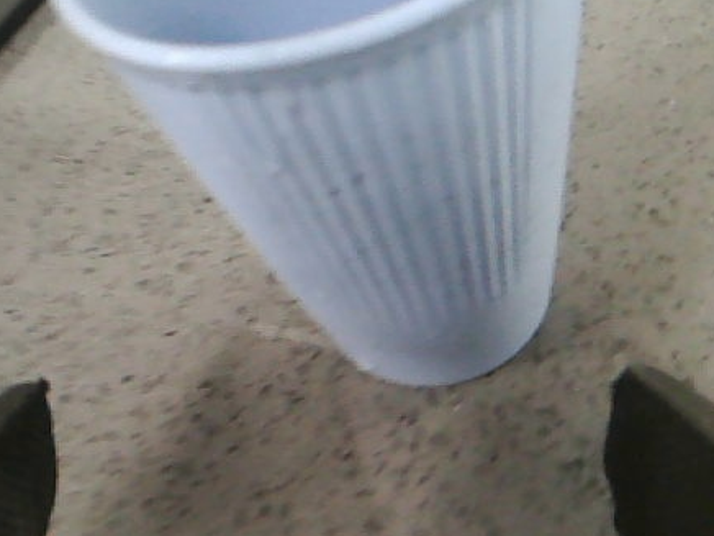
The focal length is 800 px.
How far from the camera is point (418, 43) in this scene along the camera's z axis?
90 millimetres

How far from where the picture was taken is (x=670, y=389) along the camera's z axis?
10.7 cm

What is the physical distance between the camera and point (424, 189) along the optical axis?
112 mm

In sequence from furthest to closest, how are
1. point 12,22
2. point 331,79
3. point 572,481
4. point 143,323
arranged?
1. point 12,22
2. point 143,323
3. point 572,481
4. point 331,79

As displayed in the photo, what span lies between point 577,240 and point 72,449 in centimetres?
13.1

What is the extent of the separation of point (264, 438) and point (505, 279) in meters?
0.070

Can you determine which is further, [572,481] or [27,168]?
[27,168]

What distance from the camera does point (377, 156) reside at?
104 millimetres

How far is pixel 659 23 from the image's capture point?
23.4 centimetres

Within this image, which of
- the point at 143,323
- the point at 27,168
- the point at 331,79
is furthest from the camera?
the point at 27,168

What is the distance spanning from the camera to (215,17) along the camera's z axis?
0.149 metres

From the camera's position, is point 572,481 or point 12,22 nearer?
point 572,481

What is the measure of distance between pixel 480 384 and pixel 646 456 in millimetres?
72

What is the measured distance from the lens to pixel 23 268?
0.235 meters

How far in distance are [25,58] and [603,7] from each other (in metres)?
0.214

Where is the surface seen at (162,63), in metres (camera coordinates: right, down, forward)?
(-0.023, -0.025, 0.095)

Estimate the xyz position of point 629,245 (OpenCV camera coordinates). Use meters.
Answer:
(0.064, -0.006, 0.191)

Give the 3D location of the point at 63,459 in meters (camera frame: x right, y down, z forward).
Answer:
(-0.070, 0.045, 0.192)

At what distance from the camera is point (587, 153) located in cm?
21.1

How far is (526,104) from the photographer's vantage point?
11.1 cm

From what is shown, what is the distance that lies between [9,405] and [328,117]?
0.180 ft

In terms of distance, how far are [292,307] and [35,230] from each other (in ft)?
0.310

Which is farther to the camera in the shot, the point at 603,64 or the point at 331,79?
the point at 603,64
